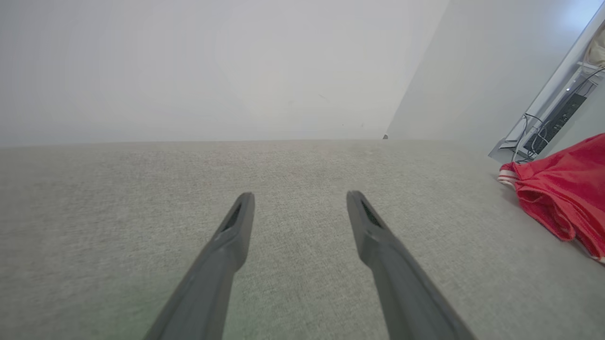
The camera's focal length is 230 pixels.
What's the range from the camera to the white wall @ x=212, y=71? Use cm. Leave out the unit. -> 39.2
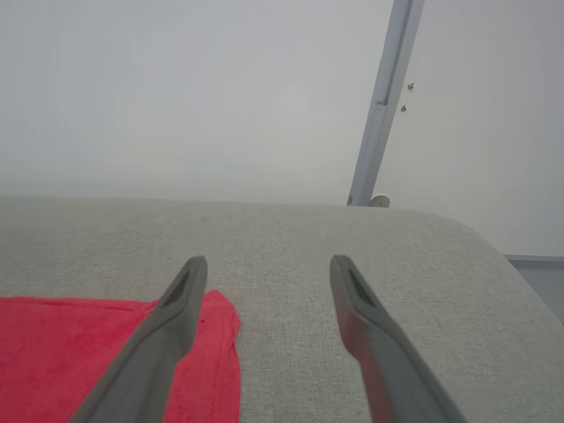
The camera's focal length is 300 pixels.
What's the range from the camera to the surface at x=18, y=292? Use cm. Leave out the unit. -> 25.9
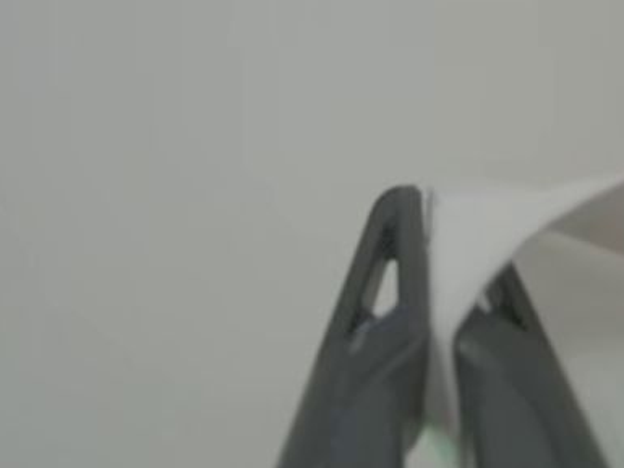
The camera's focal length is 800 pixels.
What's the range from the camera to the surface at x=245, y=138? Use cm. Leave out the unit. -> 36.2
